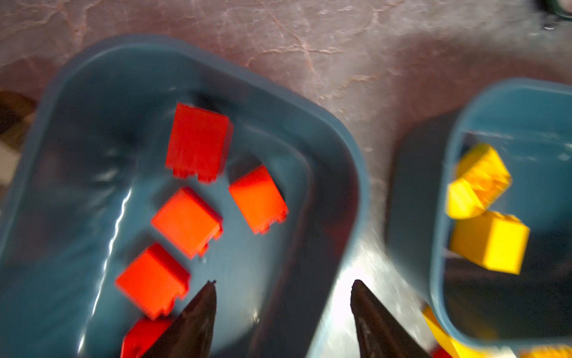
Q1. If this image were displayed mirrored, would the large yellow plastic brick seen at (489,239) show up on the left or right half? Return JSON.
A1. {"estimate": "left"}

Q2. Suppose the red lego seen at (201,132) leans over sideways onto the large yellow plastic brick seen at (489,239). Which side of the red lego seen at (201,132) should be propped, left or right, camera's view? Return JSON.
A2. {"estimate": "right"}

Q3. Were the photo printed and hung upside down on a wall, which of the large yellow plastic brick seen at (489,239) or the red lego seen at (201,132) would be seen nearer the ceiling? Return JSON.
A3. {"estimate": "the large yellow plastic brick"}

